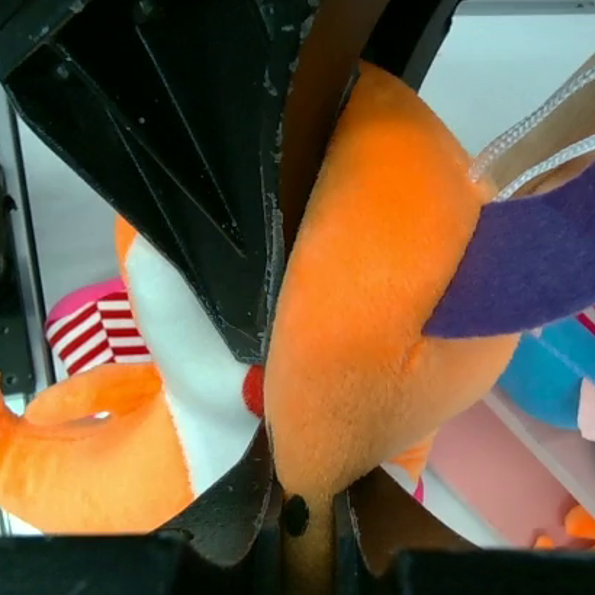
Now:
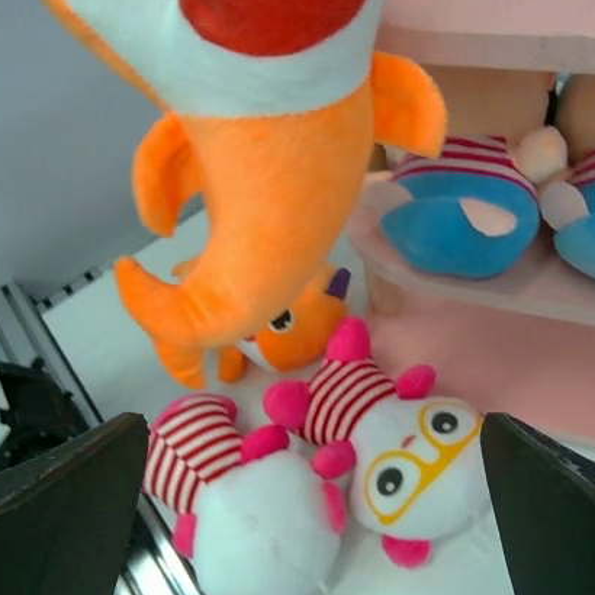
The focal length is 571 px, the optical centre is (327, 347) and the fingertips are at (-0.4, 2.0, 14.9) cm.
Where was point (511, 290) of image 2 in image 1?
[539, 436]
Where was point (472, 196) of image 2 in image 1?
out of view
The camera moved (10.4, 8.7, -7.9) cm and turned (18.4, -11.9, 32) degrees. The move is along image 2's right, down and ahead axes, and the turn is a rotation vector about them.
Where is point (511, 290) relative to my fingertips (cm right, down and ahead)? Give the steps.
In image 1: (539, 436)
Lens distortion: small
Corrected for the turn = (539, 436) rotated by (-18.4, 11.9, -32) degrees = (779, 458)
Shift in x = 779 - 511 = 268 px
Pixels from centre = 779 - 327 = 452 px
Depth = (focal length * move right - pixels from centre * move ahead) / shift = (571 * 10.4 - 452 * (-7.9)) / 268 = (5938.4 - (-3570.8)) / 268 = 9509.2 / 268 = 35.5 cm
Right of the camera = (x - centre x) * depth / focal length = (511 - 327) * 35.5 / 571 = 11.4 cm
Down from the camera = (y - centre y) * depth / focal length = (290 - 347) * 35.5 / 571 = -3.5 cm
From the fingertips = (right, down, depth) - fingertips = (11.4, -3.5, 35.5) - (-0.4, 2.0, 14.9) = (11.8, -5.5, 20.6) cm
Is that point where the fingertips would close? no
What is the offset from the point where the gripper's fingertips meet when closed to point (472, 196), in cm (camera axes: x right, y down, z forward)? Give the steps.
In image 1: out of view, so can't triangulate
Depth: about 30.1 cm
Right of the camera = (x - centre x) * depth / focal length = (472 - 327) * 30.1 / 571 = 7.6 cm
Down from the camera = (y - centre y) * depth / focal length = (196 - 347) * 30.1 / 571 = -8.0 cm
From the fingertips = (right, down, depth) - fingertips = (7.6, -8.0, 30.1) - (-0.4, 2.0, 14.9) = (8.0, -10.0, 15.2) cm
Is that point where the fingertips would close? no
